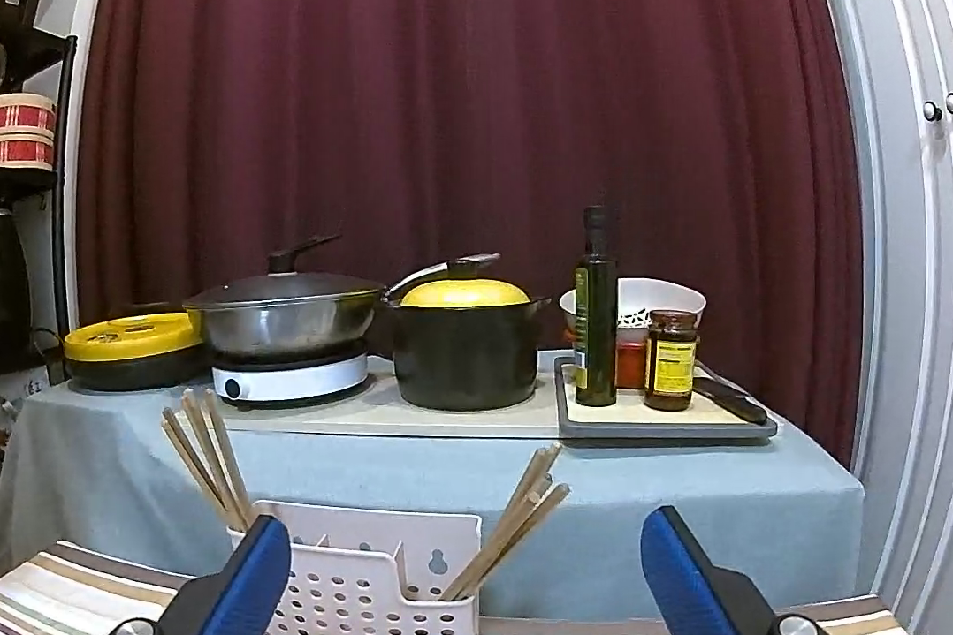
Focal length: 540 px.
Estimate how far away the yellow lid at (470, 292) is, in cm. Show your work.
Actual span: about 16.8 cm
Opposite edges: (404, 296), (522, 290)
Apparent span = sqrt((522 - 404)^2 + (296 - 290)^2) = 118 px
Distance = focal length * actual span / apparent span = 540 * 16.8 / 118 = 76.9 cm
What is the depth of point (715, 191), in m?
0.945
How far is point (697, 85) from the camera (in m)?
0.894
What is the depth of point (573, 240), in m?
1.039
